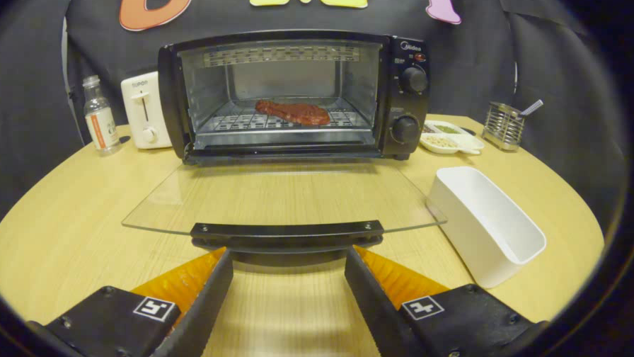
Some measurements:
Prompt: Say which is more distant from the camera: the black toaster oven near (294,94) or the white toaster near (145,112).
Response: the black toaster oven

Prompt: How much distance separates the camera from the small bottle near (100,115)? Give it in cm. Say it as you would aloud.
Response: twenty-eight centimetres

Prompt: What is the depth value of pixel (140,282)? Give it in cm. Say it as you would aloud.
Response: thirteen centimetres

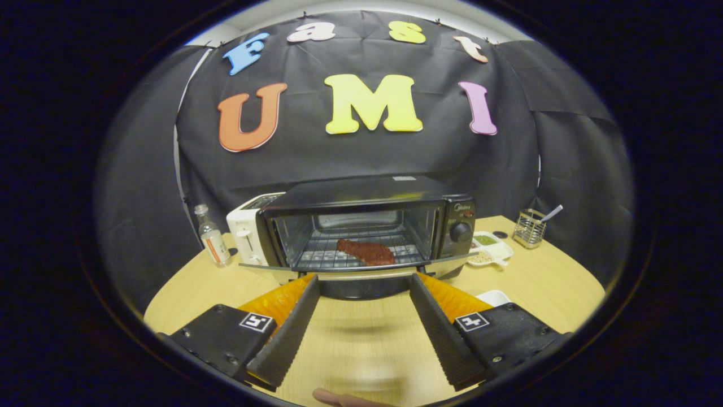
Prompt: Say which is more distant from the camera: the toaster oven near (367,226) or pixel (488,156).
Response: pixel (488,156)

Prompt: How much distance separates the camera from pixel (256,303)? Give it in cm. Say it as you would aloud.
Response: eight centimetres

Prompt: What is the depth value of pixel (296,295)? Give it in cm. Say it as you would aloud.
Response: eleven centimetres

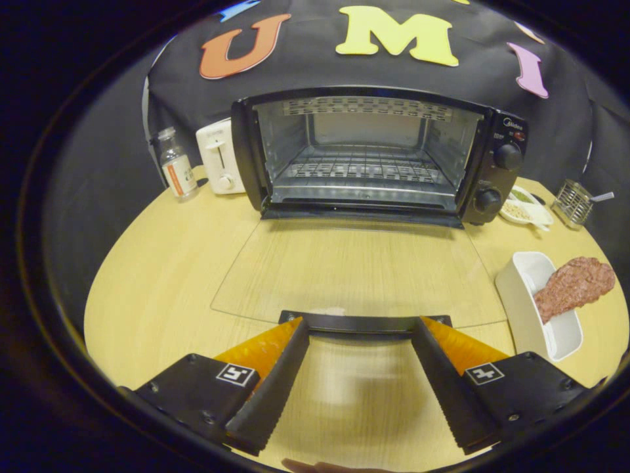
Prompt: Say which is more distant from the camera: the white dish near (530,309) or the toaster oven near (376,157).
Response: the toaster oven

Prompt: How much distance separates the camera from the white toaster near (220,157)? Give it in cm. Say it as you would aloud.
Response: thirty-three centimetres

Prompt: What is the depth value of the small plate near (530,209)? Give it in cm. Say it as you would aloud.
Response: twenty-five centimetres

